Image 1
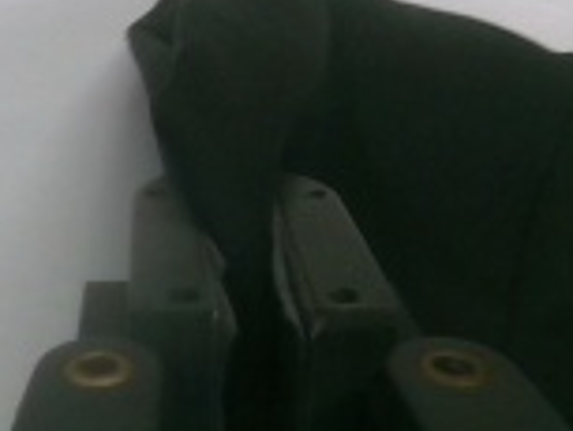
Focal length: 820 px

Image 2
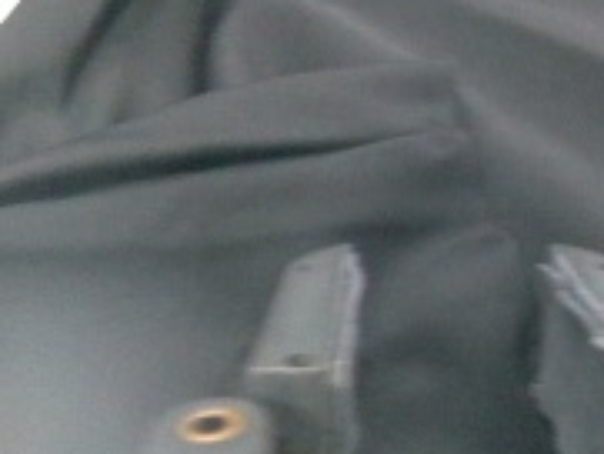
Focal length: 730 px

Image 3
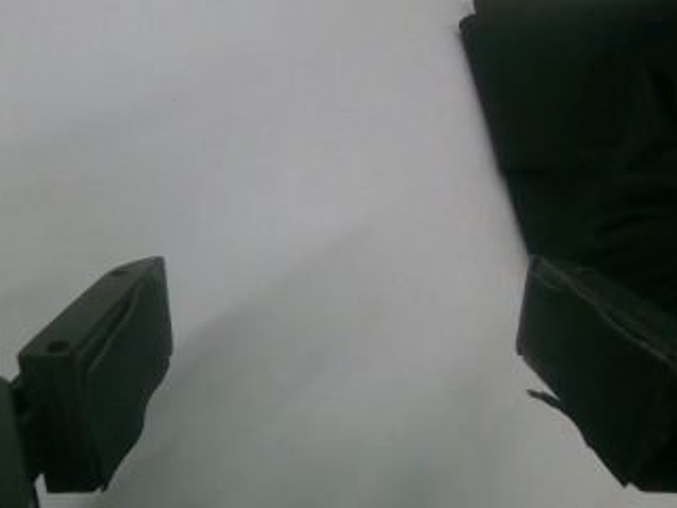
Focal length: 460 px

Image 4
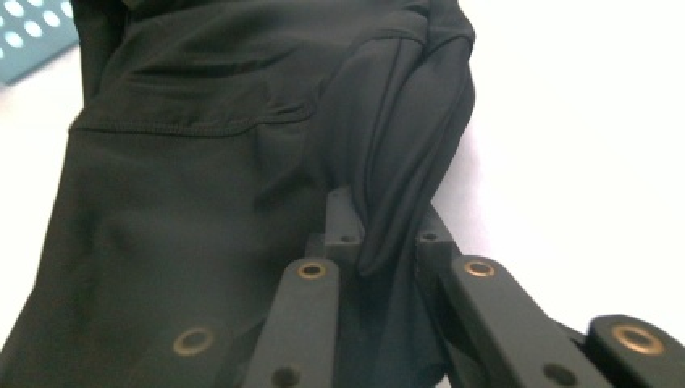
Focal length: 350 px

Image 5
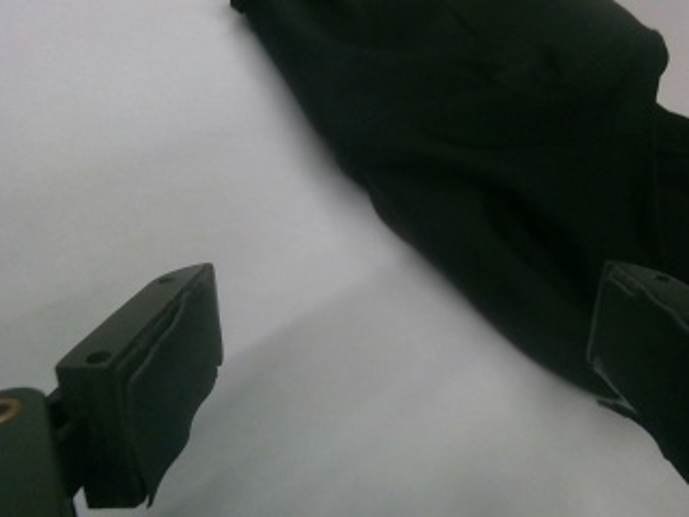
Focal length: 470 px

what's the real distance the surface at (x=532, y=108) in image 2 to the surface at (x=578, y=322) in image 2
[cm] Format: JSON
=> {"answer_cm": 6.6}
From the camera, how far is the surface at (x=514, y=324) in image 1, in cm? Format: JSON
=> {"answer_cm": 20.2}
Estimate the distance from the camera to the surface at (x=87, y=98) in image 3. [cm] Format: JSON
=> {"answer_cm": 14.9}
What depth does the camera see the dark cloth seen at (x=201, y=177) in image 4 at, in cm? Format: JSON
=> {"answer_cm": 15.9}
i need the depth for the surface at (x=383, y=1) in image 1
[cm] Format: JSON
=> {"answer_cm": 21.5}
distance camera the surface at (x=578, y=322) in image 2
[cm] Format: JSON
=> {"answer_cm": 8.1}
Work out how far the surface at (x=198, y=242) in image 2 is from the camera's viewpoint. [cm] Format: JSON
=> {"answer_cm": 12.3}
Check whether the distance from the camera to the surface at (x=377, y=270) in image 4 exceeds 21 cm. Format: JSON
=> {"answer": false}
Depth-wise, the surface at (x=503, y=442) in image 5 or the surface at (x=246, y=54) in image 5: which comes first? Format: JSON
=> {"answer": "surface at (x=503, y=442) in image 5"}
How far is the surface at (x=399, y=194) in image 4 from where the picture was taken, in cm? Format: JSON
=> {"answer_cm": 9.0}
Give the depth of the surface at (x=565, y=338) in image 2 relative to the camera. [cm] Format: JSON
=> {"answer_cm": 8.5}
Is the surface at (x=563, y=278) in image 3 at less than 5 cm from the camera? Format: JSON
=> {"answer": false}
